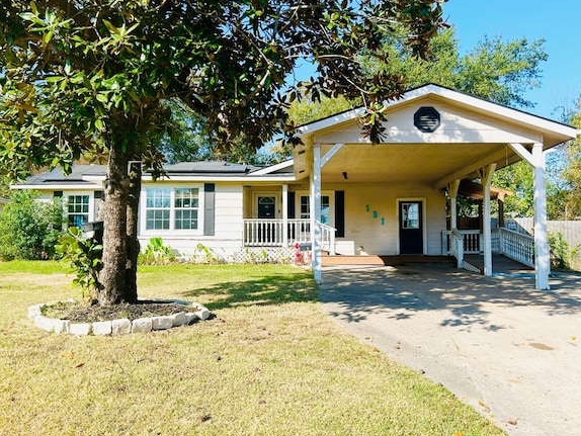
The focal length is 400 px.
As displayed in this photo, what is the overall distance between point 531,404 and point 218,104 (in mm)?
4860

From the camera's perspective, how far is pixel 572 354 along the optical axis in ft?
13.5

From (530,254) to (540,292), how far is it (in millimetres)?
4521

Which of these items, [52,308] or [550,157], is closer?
[52,308]

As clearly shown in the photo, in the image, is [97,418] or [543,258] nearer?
[97,418]

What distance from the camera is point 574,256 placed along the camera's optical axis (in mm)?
13338

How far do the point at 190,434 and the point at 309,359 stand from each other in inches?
62.9

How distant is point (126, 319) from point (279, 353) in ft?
6.61

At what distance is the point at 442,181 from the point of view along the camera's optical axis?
45.4 ft

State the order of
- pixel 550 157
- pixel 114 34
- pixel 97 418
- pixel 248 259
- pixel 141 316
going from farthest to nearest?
pixel 550 157 > pixel 248 259 > pixel 141 316 > pixel 114 34 > pixel 97 418

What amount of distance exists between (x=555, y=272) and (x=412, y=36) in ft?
30.9

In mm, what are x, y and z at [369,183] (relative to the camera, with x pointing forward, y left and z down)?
(14824, -2961, -1280)

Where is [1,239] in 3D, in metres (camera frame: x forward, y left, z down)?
(13.34, 9.67, 0.71)

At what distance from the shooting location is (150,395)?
9.62 feet

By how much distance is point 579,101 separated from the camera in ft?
69.9

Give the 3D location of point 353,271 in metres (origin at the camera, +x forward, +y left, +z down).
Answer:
(11.25, -1.79, 1.52)

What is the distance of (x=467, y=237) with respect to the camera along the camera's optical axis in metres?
14.6

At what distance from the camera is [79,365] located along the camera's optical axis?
3505 mm

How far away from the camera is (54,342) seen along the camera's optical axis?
13.7ft

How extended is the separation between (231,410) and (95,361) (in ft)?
5.36

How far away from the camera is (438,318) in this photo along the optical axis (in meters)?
5.61

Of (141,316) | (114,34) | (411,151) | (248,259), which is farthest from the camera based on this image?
(248,259)
